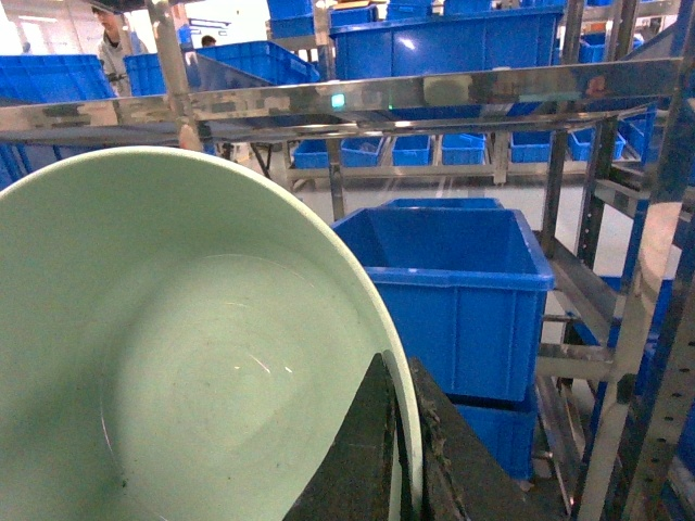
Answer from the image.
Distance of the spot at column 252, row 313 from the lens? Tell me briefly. The spot at column 252, row 313 sits about 12.2 cm away.
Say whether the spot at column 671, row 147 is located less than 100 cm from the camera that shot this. yes
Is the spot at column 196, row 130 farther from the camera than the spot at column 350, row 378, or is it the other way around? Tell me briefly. Farther: the spot at column 196, row 130
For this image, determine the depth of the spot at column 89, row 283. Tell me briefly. I'd say 11.8 cm.
